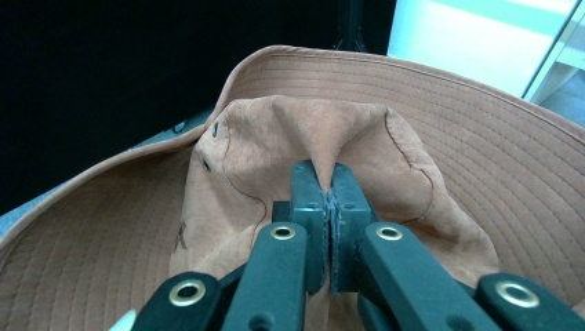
which one closer to camera, point (489,65) or point (102,69)? Answer: Point (102,69)
How far back from the lens is point (421,46)? Round it. Answer: Approximately 4 feet
How far from the camera would you say point (220,33) is? Round it. Answer: Approximately 4 feet
Checking: how far is point (268,28) from my camera right now? Round it. Answer: Approximately 4 feet
Give the depth of point (148,108) relative to the camera. Round it. Answer: Approximately 4 feet
From the camera, how far is point (458,50)? Round it. Answer: Approximately 4 feet
If you measured straight from point (102,69) to point (421,46) with a ruler, what would you get? Round it. Answer: Approximately 4 feet
